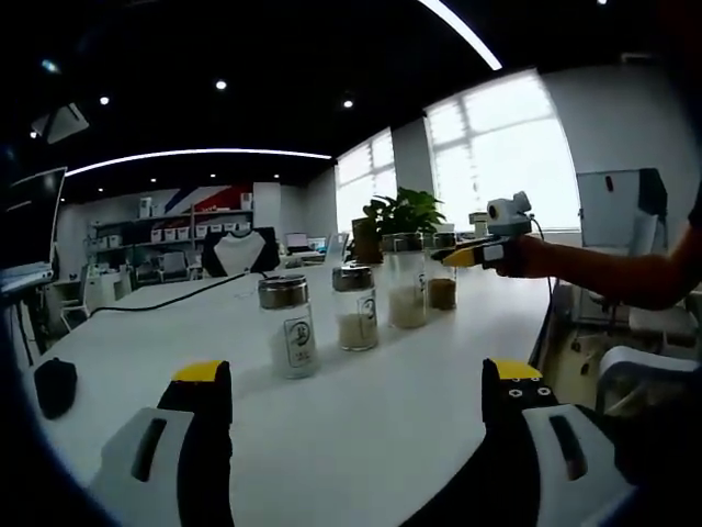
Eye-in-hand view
- Quick one: the label seen at (289, 326) or the spot at pixel (364, 326), which is farther out from the camera?
a) the label seen at (289, 326)
b) the spot at pixel (364, 326)
- b)
- How far is the label seen at (289, 326) away from the spot at pixel (530, 125)?
a) 1.76 m
b) 2.67 m
- b)
- Give me the direct distance from the spot at pixel (297, 187) to the spot at pixel (403, 153).
a) 6.29 m
b) 3.32 m
c) 1.75 m
- b)
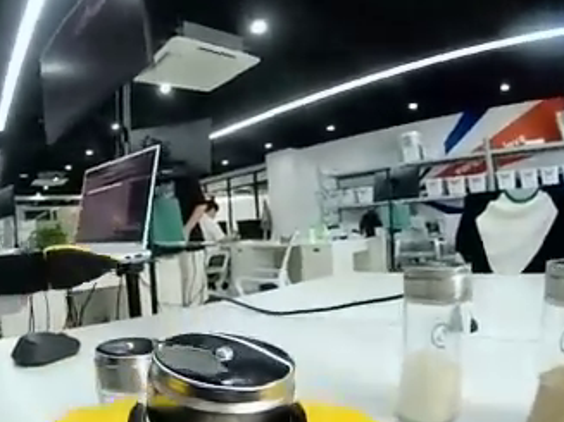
- Quick one: the spot at pixel (49, 335) or the spot at pixel (325, 317), which is farther out from the camera?
a) the spot at pixel (325, 317)
b) the spot at pixel (49, 335)
- a)
- How far is the spot at pixel (309, 35) away from the spot at pixel (435, 204)?
a) 2.83 m
b) 1.43 m
- a)
- Give me the direct distance from the spot at pixel (49, 335) to the spot at pixel (325, 317).
a) 0.11 m
b) 0.22 m
c) 0.44 m
d) 0.88 m
- c)
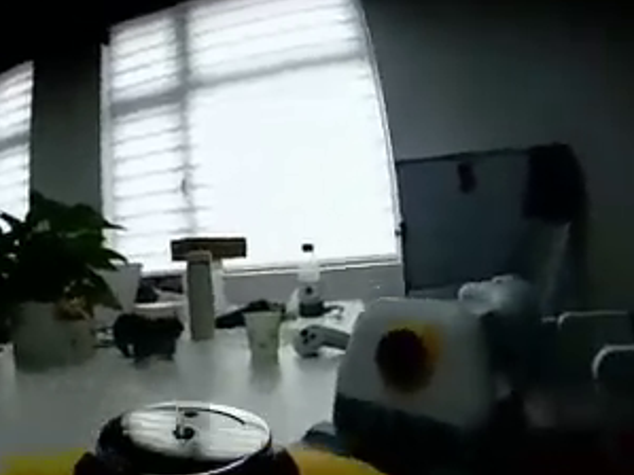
- Quick one: the silver lid seen at (183, 442) or the potted plant seen at (39, 272), which is farther out from the camera?
a) the potted plant
b) the silver lid
- a)
- How far is the potted plant seen at (39, 272) away from the spot at pixel (104, 39)?
a) 1.24 m
b) 2.49 m
- b)
- Give me the direct distance from the silver lid seen at (183, 442) to the spot at pixel (529, 79).
a) 1.67 m
b) 2.51 m
- b)
